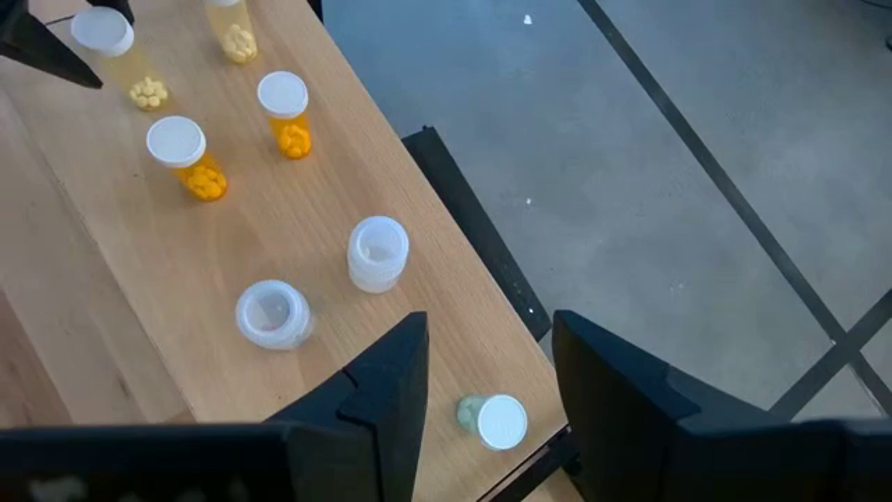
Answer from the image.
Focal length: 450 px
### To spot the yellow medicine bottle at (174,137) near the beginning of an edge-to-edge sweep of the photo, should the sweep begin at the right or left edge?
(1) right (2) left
(2) left

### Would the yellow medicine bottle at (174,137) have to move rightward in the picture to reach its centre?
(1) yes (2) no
(1) yes

